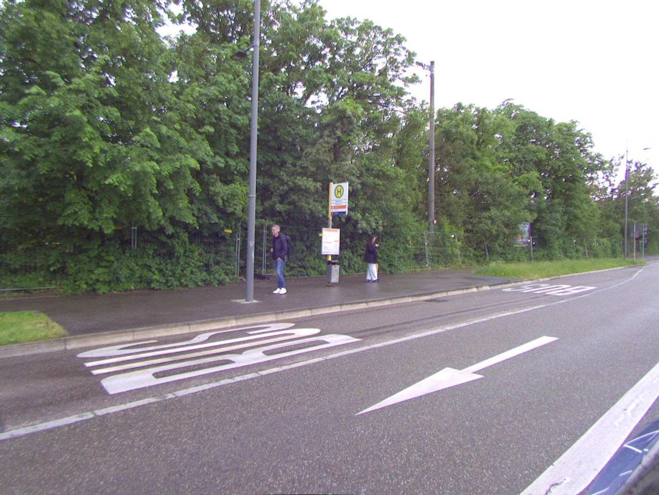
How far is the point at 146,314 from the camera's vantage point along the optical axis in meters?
7.88

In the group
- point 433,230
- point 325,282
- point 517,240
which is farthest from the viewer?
point 517,240

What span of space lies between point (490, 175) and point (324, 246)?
1785 cm

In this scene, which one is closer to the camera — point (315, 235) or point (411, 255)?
point (315, 235)

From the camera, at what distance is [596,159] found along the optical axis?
37.9 metres

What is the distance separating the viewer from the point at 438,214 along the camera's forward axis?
25858mm

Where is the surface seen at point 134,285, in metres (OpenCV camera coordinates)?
(-5.60, 1.04, 11.43)

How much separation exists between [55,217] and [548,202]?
33788 millimetres

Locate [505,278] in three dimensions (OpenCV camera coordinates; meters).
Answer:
(7.36, 1.24, 17.57)

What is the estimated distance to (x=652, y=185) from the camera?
54912mm

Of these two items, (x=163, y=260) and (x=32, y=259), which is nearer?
(x=32, y=259)

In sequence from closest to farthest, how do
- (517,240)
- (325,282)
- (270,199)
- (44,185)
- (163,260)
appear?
1. (44,185)
2. (163,260)
3. (325,282)
4. (270,199)
5. (517,240)

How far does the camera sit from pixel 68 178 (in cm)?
1163

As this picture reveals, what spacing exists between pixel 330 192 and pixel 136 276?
651 cm

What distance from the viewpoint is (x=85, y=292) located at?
10.5 metres

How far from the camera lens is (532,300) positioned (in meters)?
12.2

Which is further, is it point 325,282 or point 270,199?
point 270,199

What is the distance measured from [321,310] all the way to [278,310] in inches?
49.1

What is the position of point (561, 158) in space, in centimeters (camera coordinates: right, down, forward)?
(1899, -702, 3455)

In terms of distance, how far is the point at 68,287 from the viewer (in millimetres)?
10385

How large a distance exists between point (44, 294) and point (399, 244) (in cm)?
1471

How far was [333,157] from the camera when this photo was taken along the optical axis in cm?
1701

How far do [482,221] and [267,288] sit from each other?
18892 millimetres
